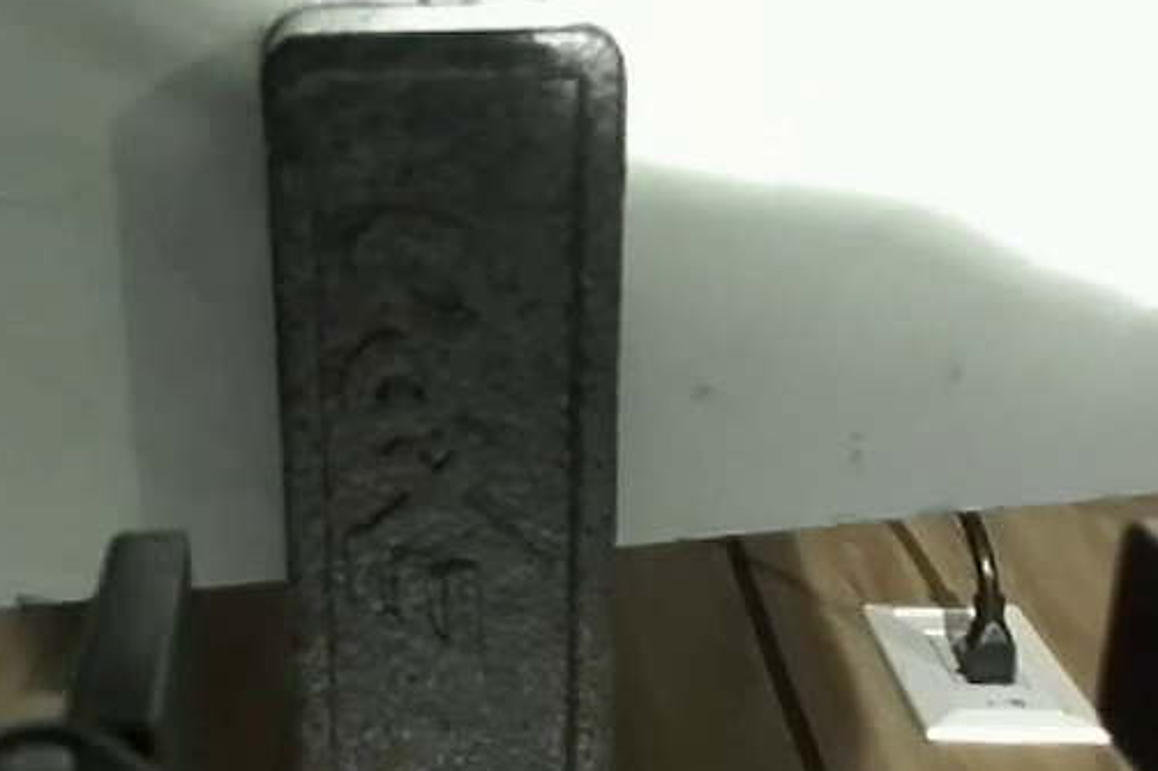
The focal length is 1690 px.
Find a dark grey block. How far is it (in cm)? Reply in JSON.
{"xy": [444, 109], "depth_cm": 22.4}
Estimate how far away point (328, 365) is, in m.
0.24
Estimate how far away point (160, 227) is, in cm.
27.0
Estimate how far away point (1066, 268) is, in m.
0.26
